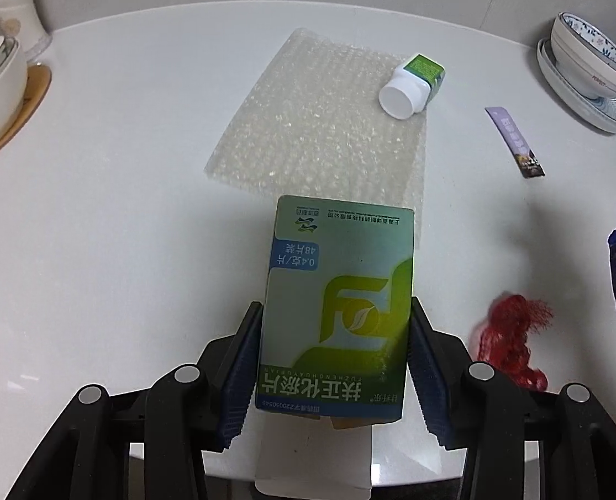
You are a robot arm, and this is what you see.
Distance of the purple sachet at pixel (515,141) relative to the bubble wrap sheet at pixel (317,132)? In centimeters, please. Reply in plain English.
Between the bubble wrap sheet at pixel (317,132) and the purple sachet at pixel (515,141), the distance is 21.0 cm.
In terms of distance to the camera, which is greater: the round white table at pixel (87,253) or point (121,99)? Reply in plain English.
In terms of distance to the camera, between the round white table at pixel (87,253) and point (121,99) the larger belongs to point (121,99).
How far is point (518,255) from me, looking through this camera? In centimeters, please. Reply in plain English.
From the lens, point (518,255) is about 25.4 cm away.
Is the white pill bottle at pixel (410,88) nearer the camera than point (294,98), or is it the reverse? Reply in plain English.
From the camera's viewpoint, the closer of the white pill bottle at pixel (410,88) and point (294,98) is the white pill bottle at pixel (410,88).
Is point (546,406) in front of the purple sachet at pixel (515,141), as seen from the camera? (yes/no)
Yes
Could you estimate how far the bubble wrap sheet at pixel (317,132) is from the camera? In centimeters, please. Reply in plain English.
Looking through the camera, the bubble wrap sheet at pixel (317,132) is about 29.2 cm away.
In this picture, how far from the camera is point (232,173)? In centimeters, please. Reply in plain English.
Point (232,173) sits 27.5 cm from the camera.
Point (361,35): how much farther than point (238,347)? In centimeters, please. Reply in plain English.
The additional distance from the camera to point (361,35), beyond point (238,347), is 26.9 cm.
